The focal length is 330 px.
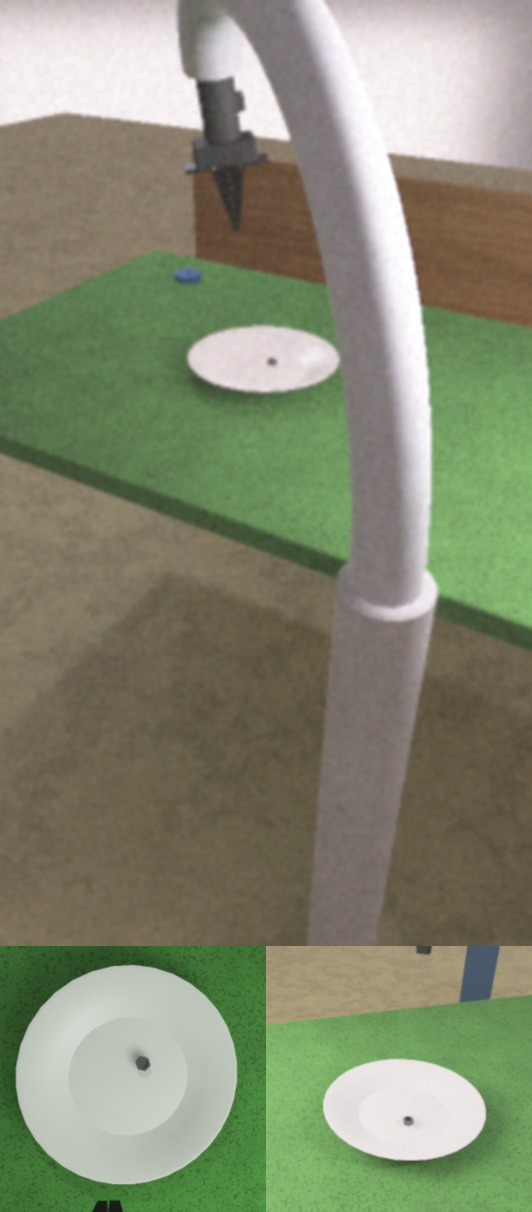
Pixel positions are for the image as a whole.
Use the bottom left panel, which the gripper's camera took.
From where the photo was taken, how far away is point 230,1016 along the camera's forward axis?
33.3 cm

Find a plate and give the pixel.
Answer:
(104, 1082)

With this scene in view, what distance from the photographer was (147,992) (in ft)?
0.99

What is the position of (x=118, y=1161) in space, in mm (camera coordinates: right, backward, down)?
(-15, -331, 83)

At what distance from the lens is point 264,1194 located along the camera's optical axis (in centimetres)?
38.2

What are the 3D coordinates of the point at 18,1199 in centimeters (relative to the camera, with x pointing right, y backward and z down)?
(-11.7, -33.8, 12.4)

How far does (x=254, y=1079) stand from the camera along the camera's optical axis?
13.82 inches

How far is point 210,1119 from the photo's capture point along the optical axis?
33.2 cm

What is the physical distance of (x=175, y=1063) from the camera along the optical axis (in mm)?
330

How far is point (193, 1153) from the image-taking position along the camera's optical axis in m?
0.33

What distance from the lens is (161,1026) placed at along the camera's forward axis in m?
0.32

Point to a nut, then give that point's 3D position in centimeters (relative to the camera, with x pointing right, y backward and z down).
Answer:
(147,1065), at (1.4, -32.1, -1.3)
